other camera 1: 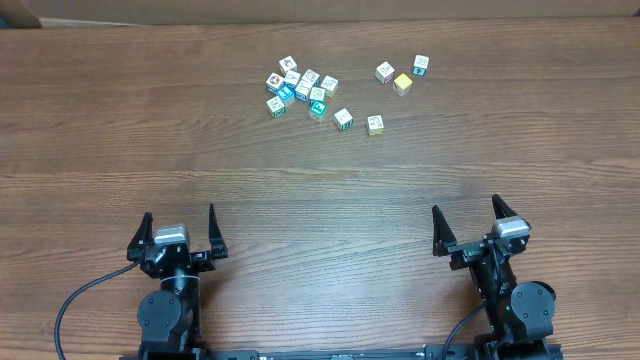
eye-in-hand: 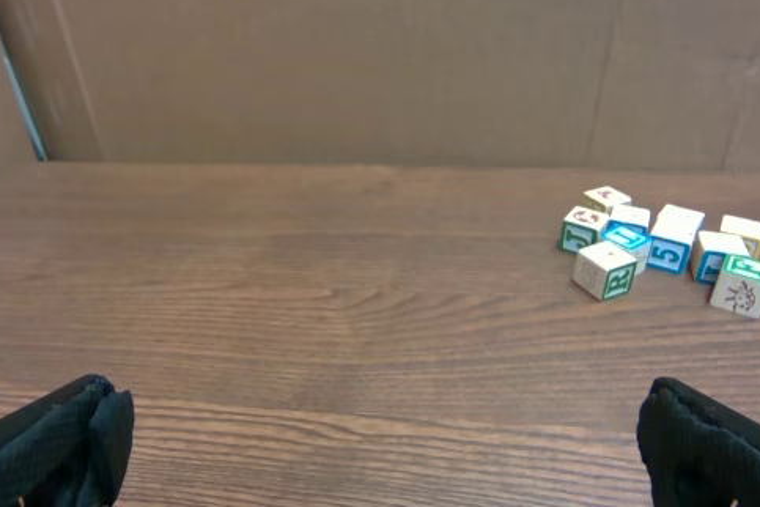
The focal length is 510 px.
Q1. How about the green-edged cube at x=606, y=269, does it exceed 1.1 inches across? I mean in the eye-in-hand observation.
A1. yep

